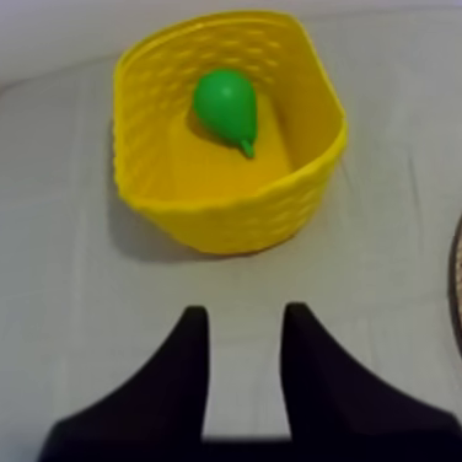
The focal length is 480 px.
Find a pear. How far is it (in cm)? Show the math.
Position in the image: (226, 109)
Edges: (224, 68), (224, 144)
Span in pixels = 144 - 68 = 76 px
Actual span ≈ 8.1 cm
Depth = focal length · actual span / span in pixels = 480 · 8.1 / 76 = 51.2 cm
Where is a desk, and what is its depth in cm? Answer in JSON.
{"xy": [47, 321], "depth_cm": 45.4}
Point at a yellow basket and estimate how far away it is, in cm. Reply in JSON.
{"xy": [231, 221], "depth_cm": 37.7}
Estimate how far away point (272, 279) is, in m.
0.444
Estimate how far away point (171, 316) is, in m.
0.437
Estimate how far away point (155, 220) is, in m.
0.377
